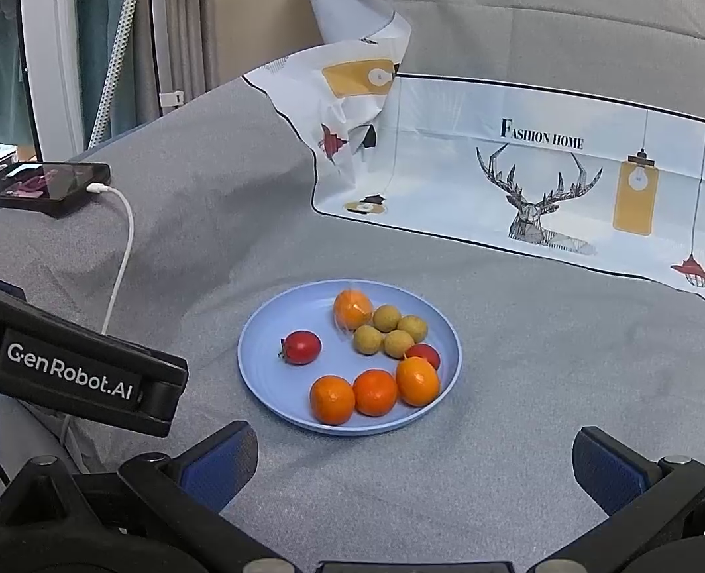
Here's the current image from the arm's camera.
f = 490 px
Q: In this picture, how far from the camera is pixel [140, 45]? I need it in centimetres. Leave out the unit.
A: 82.1
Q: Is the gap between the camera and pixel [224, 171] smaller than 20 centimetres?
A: no
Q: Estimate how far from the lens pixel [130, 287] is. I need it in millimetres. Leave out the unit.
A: 406
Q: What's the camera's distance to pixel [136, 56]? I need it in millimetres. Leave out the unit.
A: 839
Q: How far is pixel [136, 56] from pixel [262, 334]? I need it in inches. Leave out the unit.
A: 28.3
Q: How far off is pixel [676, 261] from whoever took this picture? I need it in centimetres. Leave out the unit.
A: 57.8
